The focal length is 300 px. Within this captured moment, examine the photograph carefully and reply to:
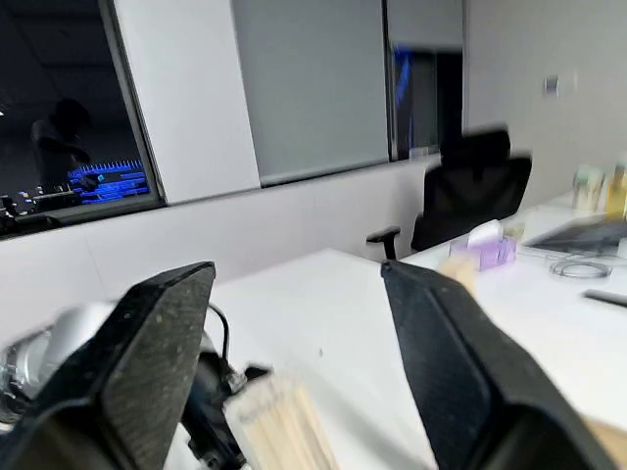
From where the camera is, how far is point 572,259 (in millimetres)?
672

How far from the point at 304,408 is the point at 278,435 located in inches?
0.66

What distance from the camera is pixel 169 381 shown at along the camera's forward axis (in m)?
0.069

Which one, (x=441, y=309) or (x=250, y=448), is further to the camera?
(x=250, y=448)

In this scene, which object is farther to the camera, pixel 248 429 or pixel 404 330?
pixel 248 429

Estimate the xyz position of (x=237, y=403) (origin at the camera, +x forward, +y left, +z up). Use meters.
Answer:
(0.146, 0.035, -0.074)

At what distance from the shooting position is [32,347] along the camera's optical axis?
0.245 meters

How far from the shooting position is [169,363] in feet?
0.227

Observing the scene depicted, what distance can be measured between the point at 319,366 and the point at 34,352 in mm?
344

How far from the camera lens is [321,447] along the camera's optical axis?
0.154 m

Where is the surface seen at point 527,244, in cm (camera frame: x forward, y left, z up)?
(77.8, -57.1, 2.1)

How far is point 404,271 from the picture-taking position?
0.083 m

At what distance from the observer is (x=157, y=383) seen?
0.064 metres

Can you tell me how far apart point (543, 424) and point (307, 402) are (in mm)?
124

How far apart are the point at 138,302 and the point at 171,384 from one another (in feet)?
0.069

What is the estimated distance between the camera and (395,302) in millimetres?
88

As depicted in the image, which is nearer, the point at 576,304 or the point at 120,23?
the point at 576,304
